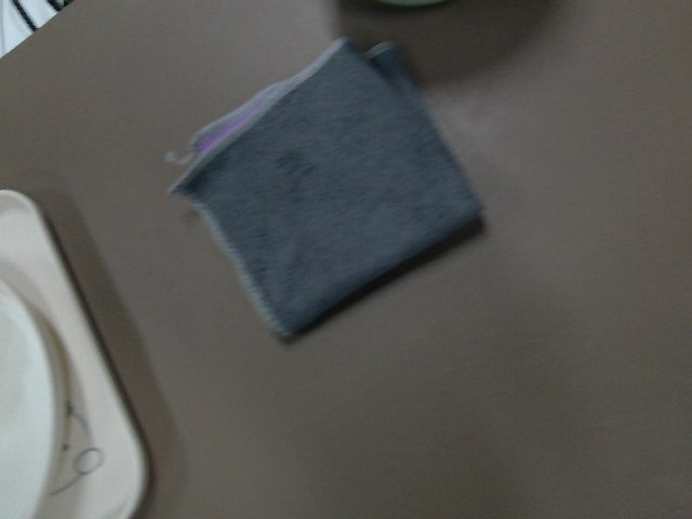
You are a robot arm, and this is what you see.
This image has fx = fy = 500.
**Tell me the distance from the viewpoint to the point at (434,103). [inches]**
Approximately 10.5 inches

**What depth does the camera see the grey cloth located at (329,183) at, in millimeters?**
Approximately 265 millimeters

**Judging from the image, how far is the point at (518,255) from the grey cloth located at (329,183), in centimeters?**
Approximately 10.3 centimeters

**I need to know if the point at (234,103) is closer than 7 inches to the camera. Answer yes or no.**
No

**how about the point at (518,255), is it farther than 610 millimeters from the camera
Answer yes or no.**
No

